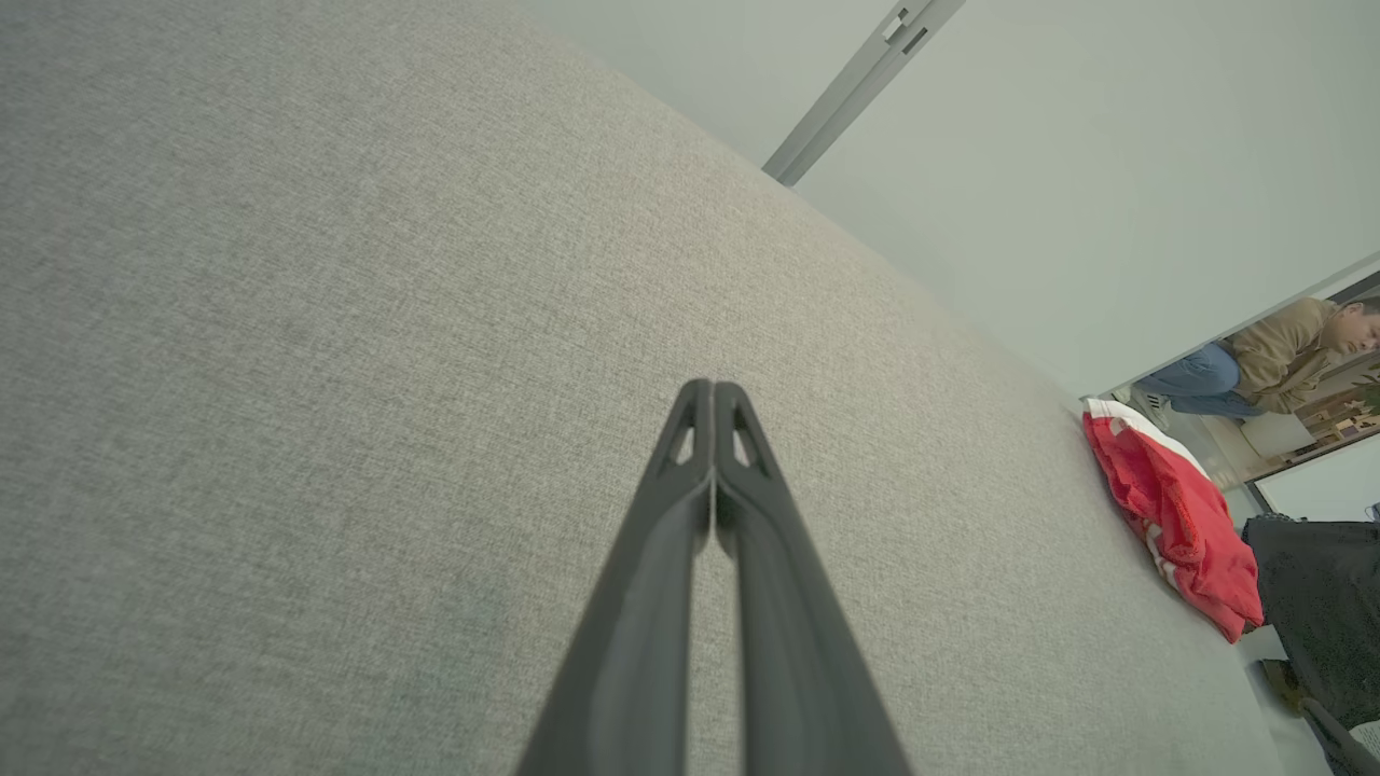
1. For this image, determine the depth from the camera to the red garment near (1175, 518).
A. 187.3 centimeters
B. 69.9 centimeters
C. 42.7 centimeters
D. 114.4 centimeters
C
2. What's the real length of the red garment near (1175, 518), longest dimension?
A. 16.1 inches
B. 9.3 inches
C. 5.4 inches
B
